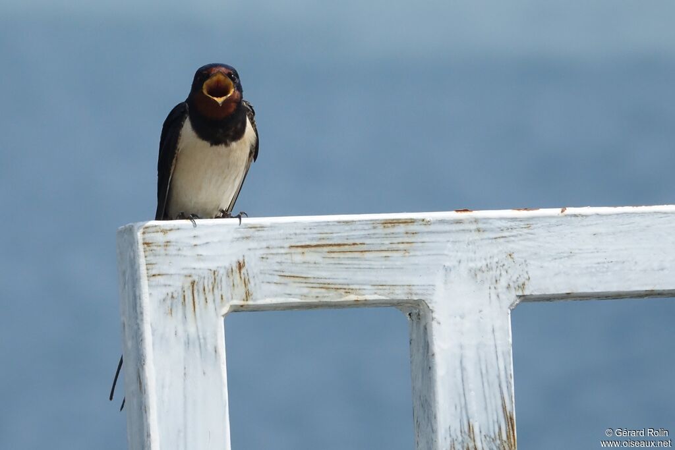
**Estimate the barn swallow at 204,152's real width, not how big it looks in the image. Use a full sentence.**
The span of the barn swallow at 204,152 from edge to edge is 1.5 in.

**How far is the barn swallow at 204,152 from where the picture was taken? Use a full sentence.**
Relative to the camera, the barn swallow at 204,152 sits at a depth of 24.4 in.

